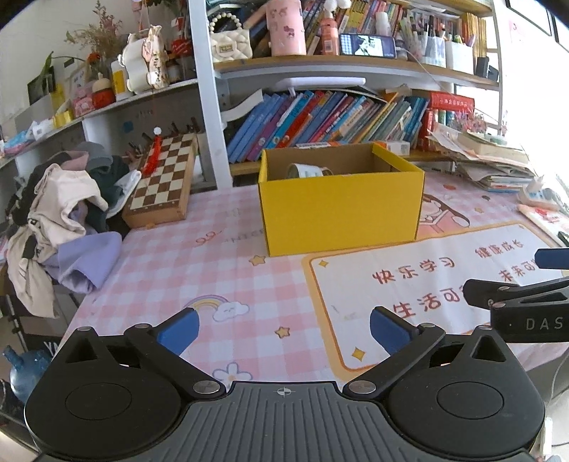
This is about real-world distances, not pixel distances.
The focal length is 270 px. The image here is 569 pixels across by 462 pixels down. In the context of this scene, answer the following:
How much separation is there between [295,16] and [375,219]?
520mm

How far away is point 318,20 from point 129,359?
2.651 ft

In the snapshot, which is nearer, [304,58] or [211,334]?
[211,334]

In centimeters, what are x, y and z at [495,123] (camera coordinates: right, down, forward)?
(73.6, -42.5, 63.8)

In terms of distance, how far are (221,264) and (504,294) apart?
0.359 m

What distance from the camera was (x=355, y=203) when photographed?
13.94 inches

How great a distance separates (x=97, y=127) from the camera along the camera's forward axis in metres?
0.631

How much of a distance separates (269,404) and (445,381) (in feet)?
0.153

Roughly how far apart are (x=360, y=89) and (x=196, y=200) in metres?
0.559

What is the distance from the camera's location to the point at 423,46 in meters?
0.500

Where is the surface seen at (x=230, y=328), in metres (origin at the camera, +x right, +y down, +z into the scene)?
(-0.063, 0.094, 0.287)

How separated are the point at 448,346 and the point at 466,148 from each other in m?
0.734

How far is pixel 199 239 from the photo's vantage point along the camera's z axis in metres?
0.464

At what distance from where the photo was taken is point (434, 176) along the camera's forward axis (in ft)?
2.154

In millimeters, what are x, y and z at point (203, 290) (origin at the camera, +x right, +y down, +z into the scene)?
(-112, 61, 346)

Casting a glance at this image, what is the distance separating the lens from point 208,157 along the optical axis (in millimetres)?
701

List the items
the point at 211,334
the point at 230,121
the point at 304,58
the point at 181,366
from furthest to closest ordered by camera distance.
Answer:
the point at 230,121, the point at 304,58, the point at 211,334, the point at 181,366

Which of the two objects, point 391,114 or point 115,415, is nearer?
point 115,415

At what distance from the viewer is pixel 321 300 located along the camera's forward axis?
313mm

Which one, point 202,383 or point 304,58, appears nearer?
point 202,383

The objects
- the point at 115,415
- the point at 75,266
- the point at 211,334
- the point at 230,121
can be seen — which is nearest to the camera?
the point at 115,415

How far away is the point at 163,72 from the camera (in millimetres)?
527

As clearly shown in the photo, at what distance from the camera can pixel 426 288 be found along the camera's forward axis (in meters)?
0.307
